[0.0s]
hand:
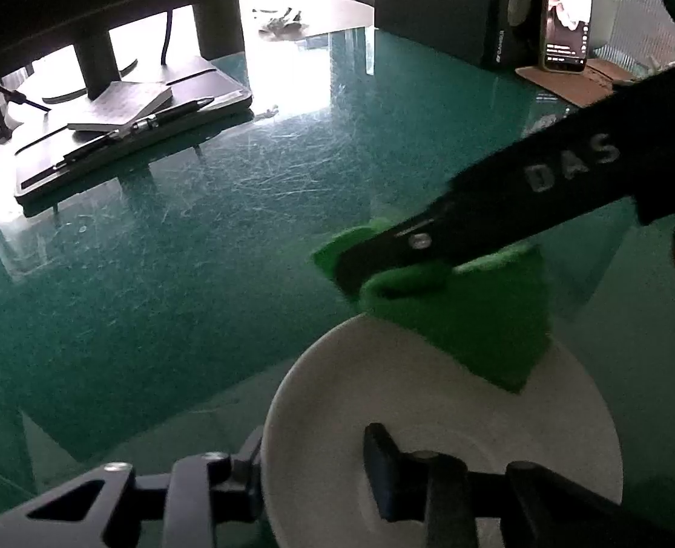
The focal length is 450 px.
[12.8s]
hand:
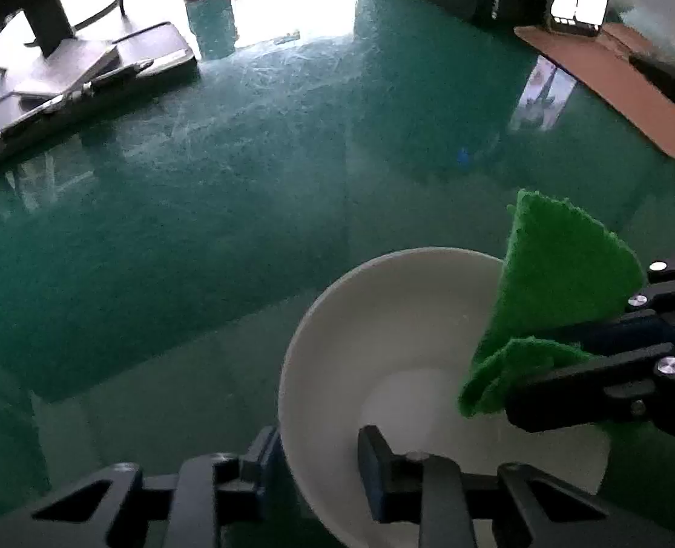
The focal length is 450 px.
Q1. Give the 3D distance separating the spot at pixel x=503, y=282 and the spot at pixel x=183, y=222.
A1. Approx. 17.1 centimeters

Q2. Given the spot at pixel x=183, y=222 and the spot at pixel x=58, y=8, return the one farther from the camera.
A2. The spot at pixel x=58, y=8

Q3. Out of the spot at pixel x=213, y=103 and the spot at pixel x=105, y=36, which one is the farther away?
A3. The spot at pixel x=105, y=36

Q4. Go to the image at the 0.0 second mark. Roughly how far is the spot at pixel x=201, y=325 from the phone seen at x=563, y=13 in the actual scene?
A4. Approx. 51.3 centimeters

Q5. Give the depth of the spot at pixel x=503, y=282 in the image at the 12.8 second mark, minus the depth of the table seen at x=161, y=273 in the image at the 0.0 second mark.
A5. -9.8 centimeters

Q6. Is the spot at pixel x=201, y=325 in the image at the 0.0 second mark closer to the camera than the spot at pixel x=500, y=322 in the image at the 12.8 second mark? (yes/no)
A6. No

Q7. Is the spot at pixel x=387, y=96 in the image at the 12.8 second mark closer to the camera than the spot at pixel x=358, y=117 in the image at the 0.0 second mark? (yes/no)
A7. Yes

